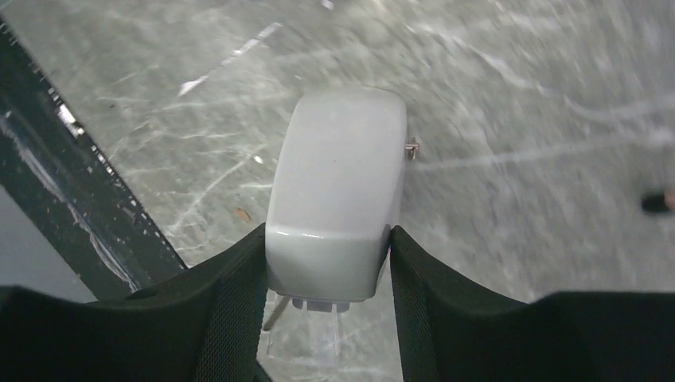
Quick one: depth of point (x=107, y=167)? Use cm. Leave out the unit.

33.6

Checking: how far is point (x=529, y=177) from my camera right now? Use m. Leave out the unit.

0.291

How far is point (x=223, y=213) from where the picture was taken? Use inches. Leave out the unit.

13.2

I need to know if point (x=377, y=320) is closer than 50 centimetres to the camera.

yes

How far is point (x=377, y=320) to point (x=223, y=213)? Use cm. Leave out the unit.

18.7

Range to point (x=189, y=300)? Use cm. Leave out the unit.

7.2

